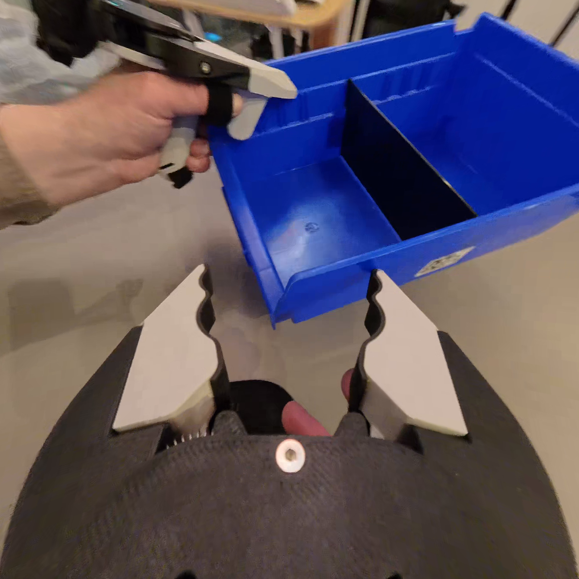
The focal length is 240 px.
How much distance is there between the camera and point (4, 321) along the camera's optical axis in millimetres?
243

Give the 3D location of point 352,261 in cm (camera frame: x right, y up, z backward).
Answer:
(3.2, 1.4, -12.5)

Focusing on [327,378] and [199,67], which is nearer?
[199,67]

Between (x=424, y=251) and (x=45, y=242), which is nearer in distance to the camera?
(x=424, y=251)

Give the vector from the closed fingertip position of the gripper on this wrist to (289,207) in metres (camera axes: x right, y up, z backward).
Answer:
(-0.001, 0.075, -0.114)

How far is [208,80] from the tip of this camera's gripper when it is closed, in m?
0.162

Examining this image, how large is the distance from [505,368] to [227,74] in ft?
1.178

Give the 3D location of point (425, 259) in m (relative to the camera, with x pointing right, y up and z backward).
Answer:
(0.089, 0.020, -0.160)

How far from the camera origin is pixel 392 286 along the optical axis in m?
0.111

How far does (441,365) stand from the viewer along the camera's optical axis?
0.243 feet

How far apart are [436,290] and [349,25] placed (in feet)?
6.699

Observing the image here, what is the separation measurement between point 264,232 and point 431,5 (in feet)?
6.932

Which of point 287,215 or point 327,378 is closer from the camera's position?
point 327,378

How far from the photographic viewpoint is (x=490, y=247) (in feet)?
0.649

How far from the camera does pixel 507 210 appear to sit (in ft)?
0.433

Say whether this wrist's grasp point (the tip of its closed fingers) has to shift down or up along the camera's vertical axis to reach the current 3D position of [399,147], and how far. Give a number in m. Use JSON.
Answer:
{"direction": "up", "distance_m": 0.102}

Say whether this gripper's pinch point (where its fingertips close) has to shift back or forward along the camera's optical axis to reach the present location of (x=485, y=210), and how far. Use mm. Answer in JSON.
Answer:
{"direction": "forward", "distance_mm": 94}

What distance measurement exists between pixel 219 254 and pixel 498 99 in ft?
1.077

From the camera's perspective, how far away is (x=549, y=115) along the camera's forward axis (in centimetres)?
20.5

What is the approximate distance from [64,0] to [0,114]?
88 mm

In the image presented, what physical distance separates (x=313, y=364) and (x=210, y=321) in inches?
6.00

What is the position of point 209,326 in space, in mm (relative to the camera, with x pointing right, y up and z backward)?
(-35, -16, -106)

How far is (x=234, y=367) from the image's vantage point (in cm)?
22.9

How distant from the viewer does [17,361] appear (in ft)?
0.730

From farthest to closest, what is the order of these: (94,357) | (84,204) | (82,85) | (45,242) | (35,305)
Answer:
1. (82,85)
2. (84,204)
3. (45,242)
4. (35,305)
5. (94,357)

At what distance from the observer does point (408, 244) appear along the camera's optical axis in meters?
0.128

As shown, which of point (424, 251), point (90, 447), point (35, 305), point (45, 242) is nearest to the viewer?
point (90, 447)
